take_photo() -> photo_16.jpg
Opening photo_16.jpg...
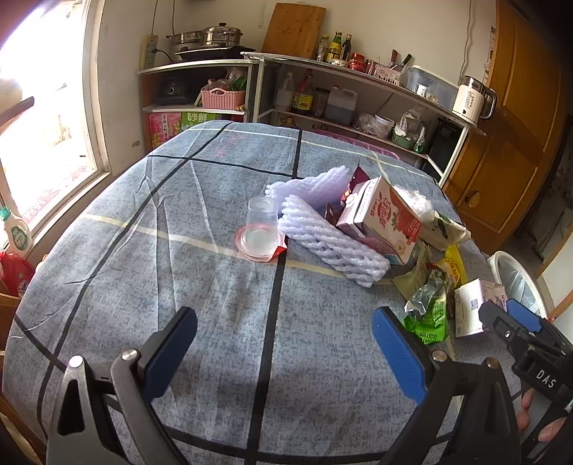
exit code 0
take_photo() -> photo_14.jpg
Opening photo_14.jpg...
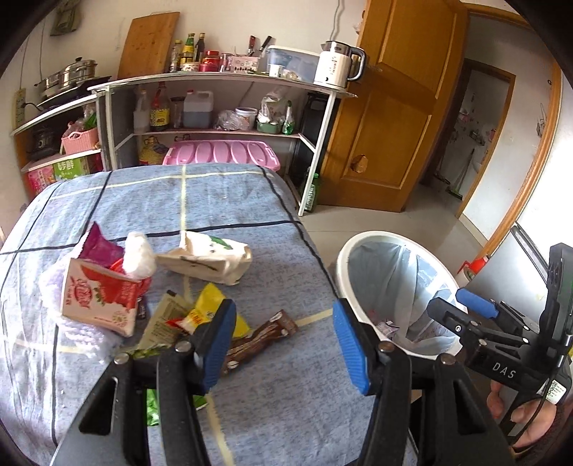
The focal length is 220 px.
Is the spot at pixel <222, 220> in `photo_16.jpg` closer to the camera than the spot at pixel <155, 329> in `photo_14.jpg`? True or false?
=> False.
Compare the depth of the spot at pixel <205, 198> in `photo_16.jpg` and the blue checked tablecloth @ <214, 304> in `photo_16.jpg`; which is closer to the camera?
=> blue checked tablecloth @ <214, 304> in `photo_16.jpg`
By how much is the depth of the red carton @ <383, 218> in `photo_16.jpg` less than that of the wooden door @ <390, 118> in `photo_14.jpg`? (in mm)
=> 844
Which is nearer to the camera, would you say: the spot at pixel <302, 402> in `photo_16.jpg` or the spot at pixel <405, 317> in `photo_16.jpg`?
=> spot at pixel <302, 402> in `photo_16.jpg`
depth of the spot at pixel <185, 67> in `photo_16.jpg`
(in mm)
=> 727
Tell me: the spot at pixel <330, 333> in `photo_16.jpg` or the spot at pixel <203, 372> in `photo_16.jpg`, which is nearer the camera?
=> spot at pixel <203, 372> in `photo_16.jpg`
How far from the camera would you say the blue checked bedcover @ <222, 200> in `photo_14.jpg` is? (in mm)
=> 335
